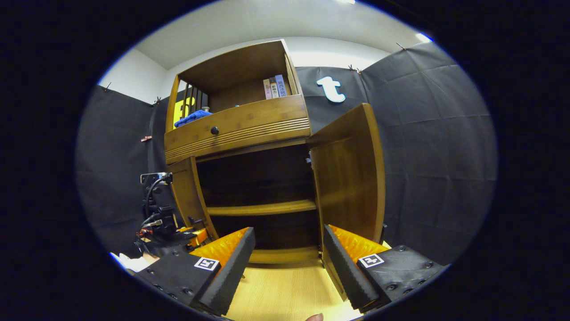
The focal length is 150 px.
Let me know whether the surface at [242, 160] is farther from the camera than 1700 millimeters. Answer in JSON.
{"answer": false}
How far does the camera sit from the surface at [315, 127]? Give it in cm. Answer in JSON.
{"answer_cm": 93.9}
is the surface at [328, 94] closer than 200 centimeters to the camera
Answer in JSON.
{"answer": true}
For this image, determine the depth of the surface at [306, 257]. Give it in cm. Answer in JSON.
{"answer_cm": 46.5}
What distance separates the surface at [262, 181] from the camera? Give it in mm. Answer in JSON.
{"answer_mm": 813}
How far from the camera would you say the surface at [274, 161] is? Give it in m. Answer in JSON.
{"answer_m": 0.807}
